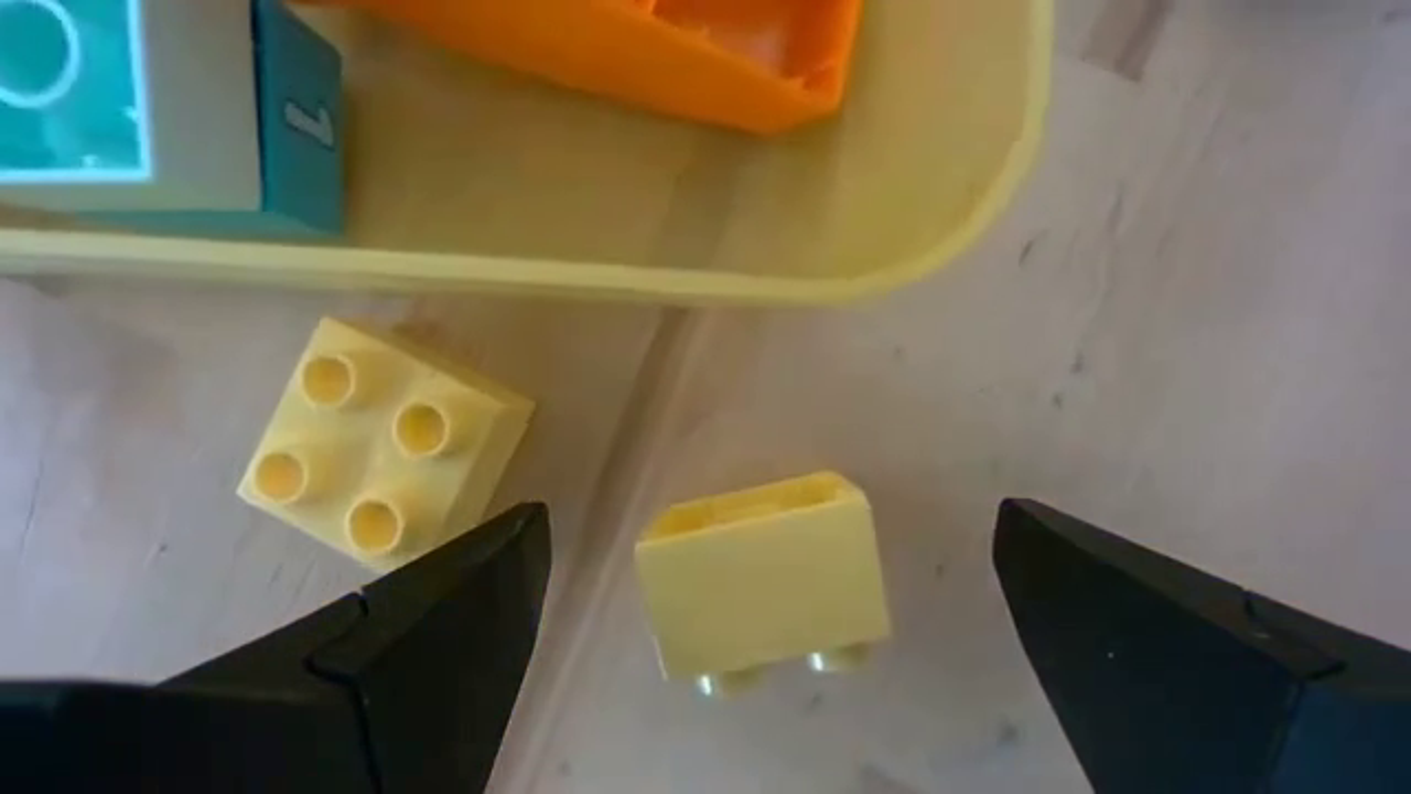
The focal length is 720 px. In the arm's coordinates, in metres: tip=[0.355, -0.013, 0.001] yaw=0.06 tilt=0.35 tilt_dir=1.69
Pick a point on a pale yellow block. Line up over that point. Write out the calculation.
Pale yellow block: at (763, 578)
Where the gripper would land: (777, 528)
Gap right in the image ≈ -0.002 m
Gap up in the image ≈ -0.005 m
Image right, in the arm's axes = (cos(yaw), sin(yaw)) = (cos(0.06), sin(0.06)) = (0.998, 0.060)
Image up, in the arm's axes = (-sin(yaw), cos(yaw)) = (-0.060, 0.998)
Move = gap right * image right + gap up * image up = -0.002 * (0.998, 0.060) + (-0.005) * (-0.060, 0.998) = (-0.002, -0.005) m
Goal = tip + move = (0.355, -0.013) + (-0.002, -0.005) = (0.353, -0.018) m
Distance to move = sqrt((-0.002)^2 + (-0.005)^2) = 0.005 m
Lined up before moving (within 0.02 m)? 0.005 < 0.02, so yes
